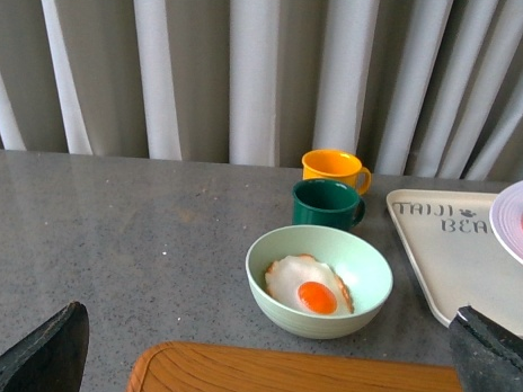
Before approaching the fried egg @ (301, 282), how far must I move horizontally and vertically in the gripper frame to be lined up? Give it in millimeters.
right by 63; down by 188
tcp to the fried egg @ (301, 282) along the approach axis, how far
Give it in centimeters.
26.0
